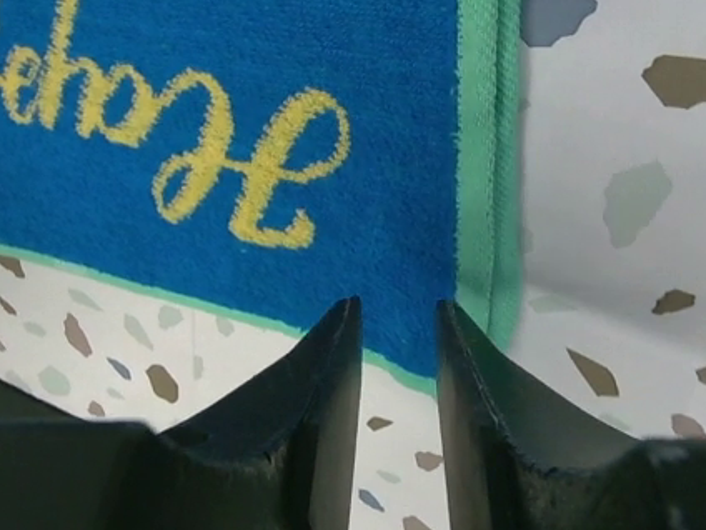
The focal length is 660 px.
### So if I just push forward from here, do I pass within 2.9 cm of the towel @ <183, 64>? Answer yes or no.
no

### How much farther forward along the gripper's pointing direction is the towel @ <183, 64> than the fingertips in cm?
5.8 cm

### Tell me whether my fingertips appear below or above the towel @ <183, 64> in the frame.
below

